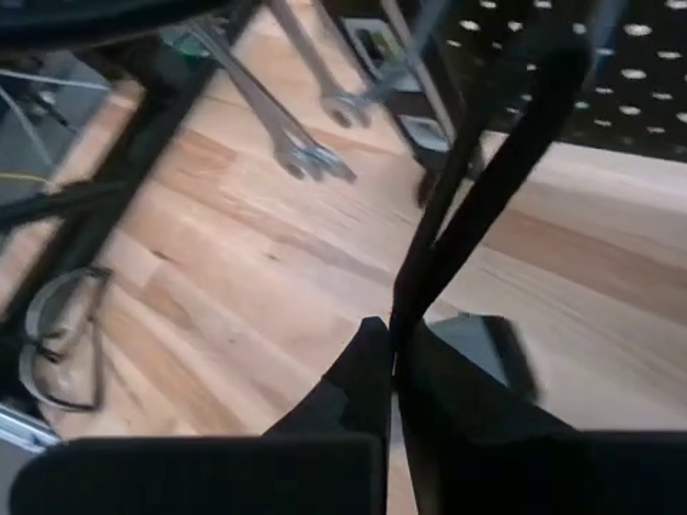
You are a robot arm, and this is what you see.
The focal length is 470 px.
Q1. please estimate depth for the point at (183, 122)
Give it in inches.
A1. 20.8 in.

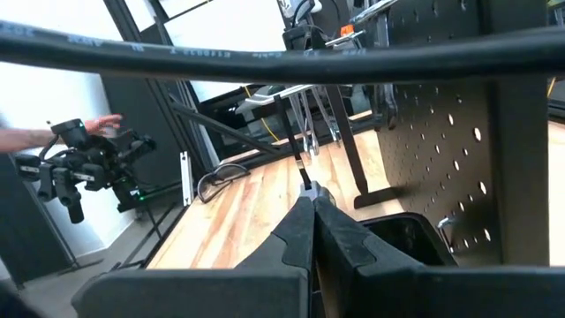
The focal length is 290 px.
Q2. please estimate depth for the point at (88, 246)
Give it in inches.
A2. 106.2 in.

